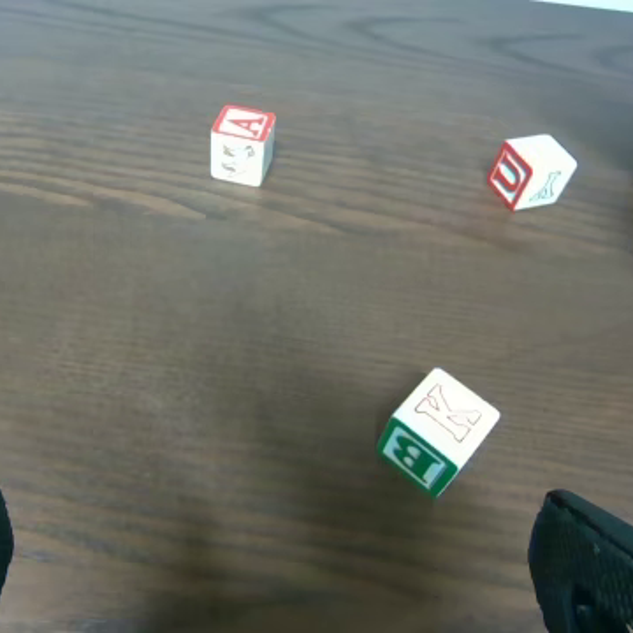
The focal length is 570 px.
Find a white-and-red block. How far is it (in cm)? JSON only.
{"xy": [533, 167], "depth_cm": 31.0}
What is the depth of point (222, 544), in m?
0.20
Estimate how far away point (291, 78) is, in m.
0.41
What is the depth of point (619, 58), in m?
0.47
